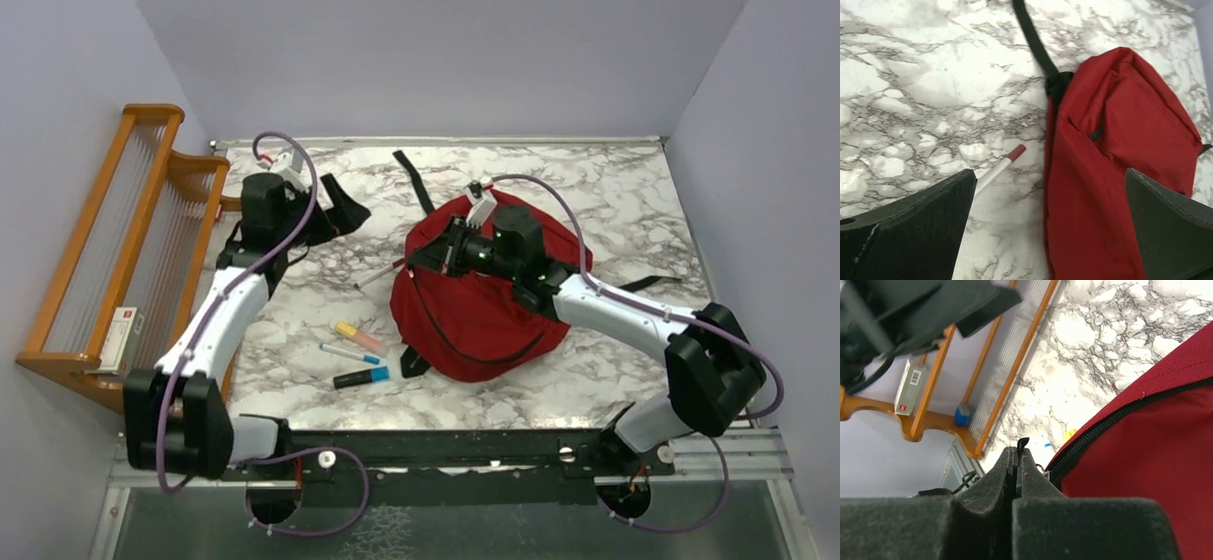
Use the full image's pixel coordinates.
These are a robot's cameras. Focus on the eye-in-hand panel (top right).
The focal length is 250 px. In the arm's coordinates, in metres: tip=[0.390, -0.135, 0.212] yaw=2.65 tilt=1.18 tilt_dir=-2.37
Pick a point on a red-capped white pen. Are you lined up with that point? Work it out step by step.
Red-capped white pen: pixel (1001, 166)
Going straight down, the gripper lands at: (958, 186)
Offset right in the image ≈ 0.053 m
Offset up in the image ≈ 0.026 m
Image right, in the arm's axes = (cos(yaw), sin(yaw)) = (cos(2.65), sin(2.65)) = (-0.882, 0.472)
Image up, in the arm's axes = (-sin(yaw), cos(yaw)) = (-0.472, -0.882)
Move = offset right · image right + offset up · image up = 0.053 · (-0.882, 0.472) + 0.026 · (-0.472, -0.882) = (-0.059, 0.002) m
Goal = tip + move = (0.390, -0.135) + (-0.059, 0.002) = (0.331, -0.133) m
Distance to move = √((-0.059)² + 0.002²) = 0.059 m
Lined up (within 0.02 m)? 0.059 ≥ 0.02, so no
